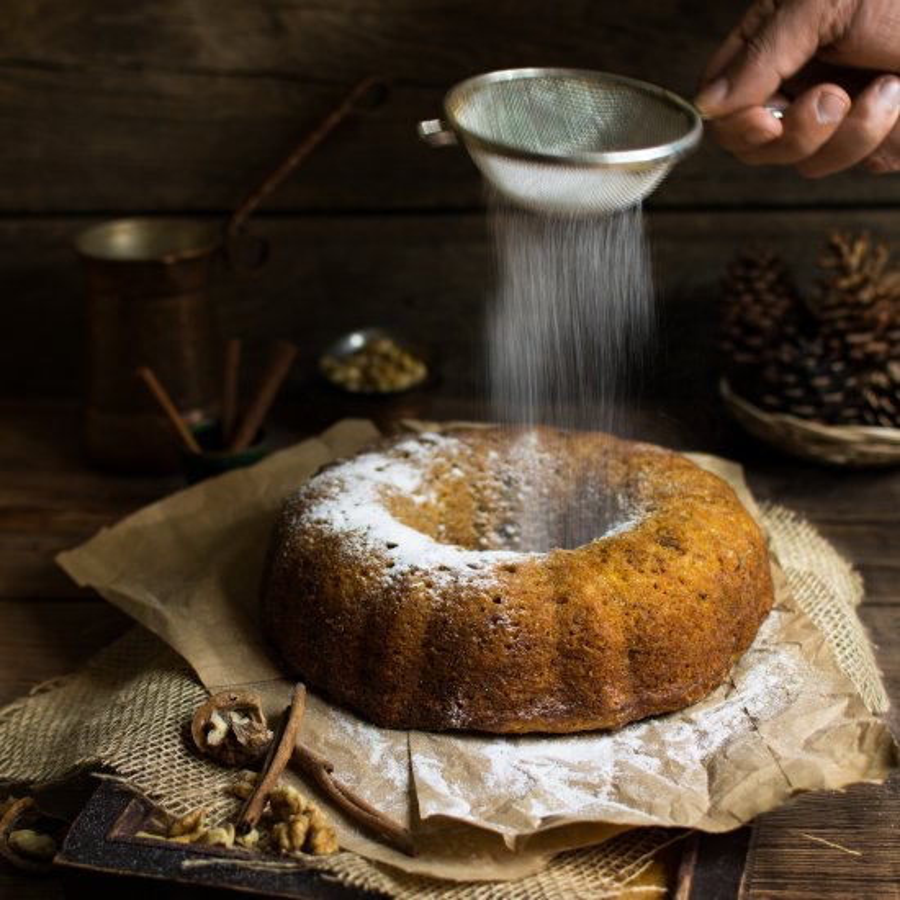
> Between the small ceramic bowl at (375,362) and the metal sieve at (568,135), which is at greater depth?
the small ceramic bowl
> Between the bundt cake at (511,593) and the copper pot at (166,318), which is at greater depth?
the copper pot
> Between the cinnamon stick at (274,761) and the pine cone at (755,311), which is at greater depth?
the pine cone
